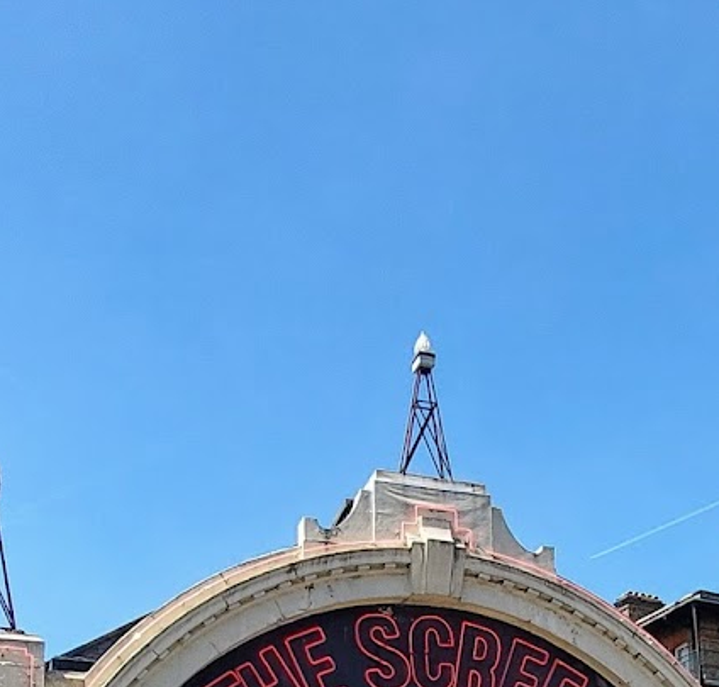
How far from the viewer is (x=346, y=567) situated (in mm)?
20188

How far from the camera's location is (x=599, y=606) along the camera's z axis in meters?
21.3

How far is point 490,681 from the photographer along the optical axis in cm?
2078

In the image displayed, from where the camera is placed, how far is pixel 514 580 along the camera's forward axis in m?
21.0

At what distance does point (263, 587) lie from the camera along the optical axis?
64.5 ft

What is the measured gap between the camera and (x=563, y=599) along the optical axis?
2112 cm

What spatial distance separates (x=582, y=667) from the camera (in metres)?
21.4

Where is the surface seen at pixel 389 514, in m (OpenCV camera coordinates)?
(0.39, 2.24, 21.01)

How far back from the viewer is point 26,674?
1872 centimetres

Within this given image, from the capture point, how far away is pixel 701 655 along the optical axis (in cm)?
3667
